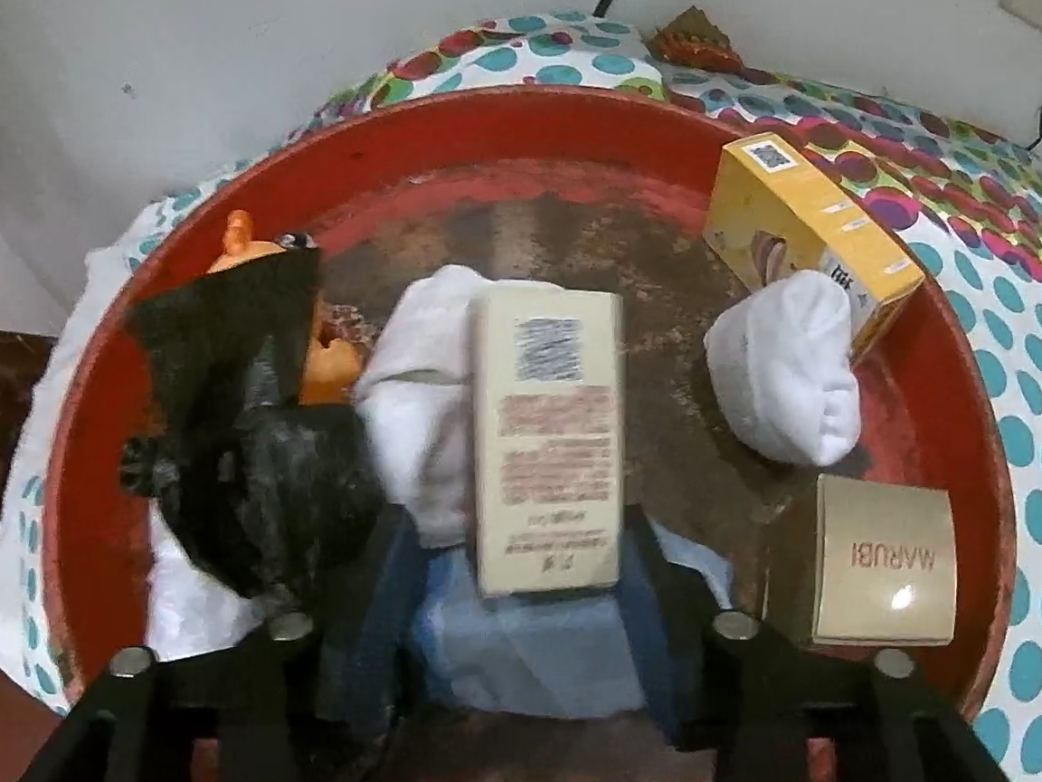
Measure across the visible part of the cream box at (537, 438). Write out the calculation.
Real size ≈ 3.0 cm
Edge pixels: (473, 439), (622, 437)
Size in the image = √((622 − 473)² + (439 − 437)²) = 149 px
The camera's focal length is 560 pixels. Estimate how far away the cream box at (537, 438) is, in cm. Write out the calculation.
Depth = focal length × real size / size in the image = 560 × 3.0 / 149 = 11.3 cm
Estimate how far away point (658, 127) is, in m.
0.229
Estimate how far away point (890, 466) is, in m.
0.167
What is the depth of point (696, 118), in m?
0.219
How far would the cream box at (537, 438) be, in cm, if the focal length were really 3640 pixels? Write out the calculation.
Depth = focal length × real size / size in the image = 3640 × 3.0 / 149 = 73.3 cm
